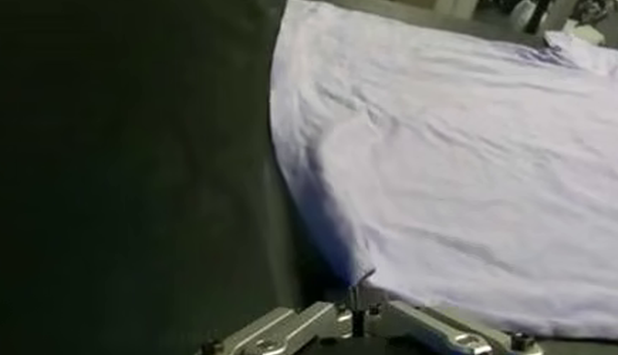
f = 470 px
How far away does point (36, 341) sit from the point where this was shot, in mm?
Its depth is about 197 millimeters.
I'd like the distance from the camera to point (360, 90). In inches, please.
Looks like 16.0 inches.
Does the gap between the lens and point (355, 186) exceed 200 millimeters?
Yes.
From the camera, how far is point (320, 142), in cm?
The depth is 32.7 centimeters.
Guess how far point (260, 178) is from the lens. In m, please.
Somewhere near 0.299 meters.
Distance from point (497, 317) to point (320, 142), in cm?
Looks like 15.9 centimeters.
